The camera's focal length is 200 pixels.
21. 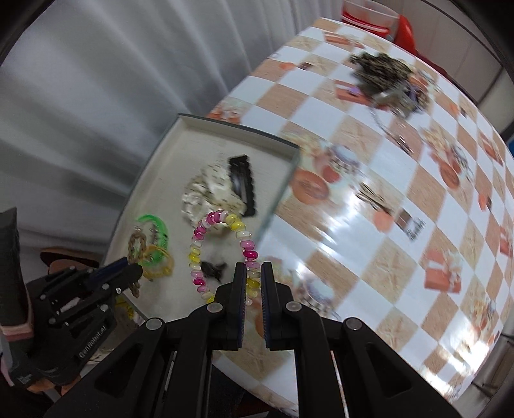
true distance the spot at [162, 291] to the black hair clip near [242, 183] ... 19.2 cm.
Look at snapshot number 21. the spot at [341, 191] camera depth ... 22.9 cm.
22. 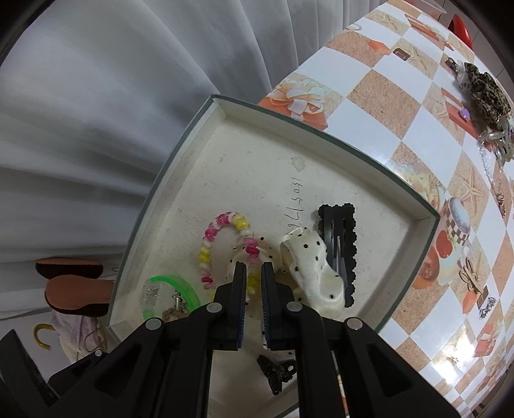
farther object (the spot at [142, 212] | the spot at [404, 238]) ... The spot at [142, 212].
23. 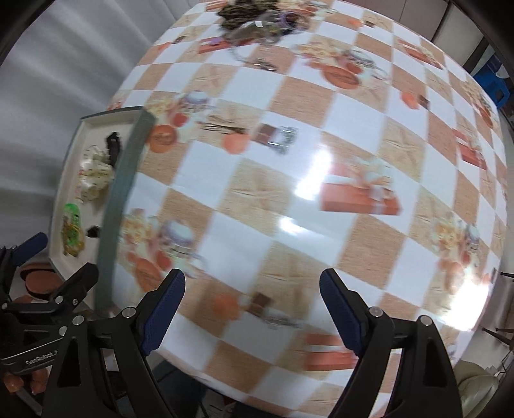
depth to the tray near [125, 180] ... 21.4 cm.
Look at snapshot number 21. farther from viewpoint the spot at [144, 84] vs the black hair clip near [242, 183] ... The spot at [144, 84].
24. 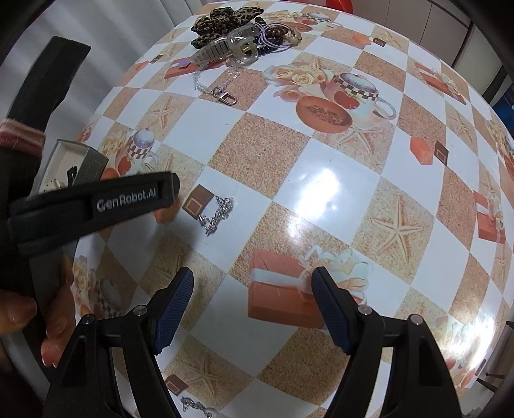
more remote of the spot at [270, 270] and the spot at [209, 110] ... The spot at [209, 110].
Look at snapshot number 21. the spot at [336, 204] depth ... 22.7 cm.
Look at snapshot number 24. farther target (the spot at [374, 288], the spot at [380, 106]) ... The spot at [380, 106].
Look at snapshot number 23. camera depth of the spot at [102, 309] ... 20.2 cm.
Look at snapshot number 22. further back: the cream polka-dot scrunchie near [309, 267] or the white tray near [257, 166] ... The white tray.
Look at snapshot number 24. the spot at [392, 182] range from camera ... 13.0 cm.
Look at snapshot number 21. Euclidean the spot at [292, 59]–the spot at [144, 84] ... 36.1 cm.
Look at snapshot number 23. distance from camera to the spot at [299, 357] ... 17.1 cm.
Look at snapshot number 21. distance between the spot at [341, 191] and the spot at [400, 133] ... 15.2 cm.
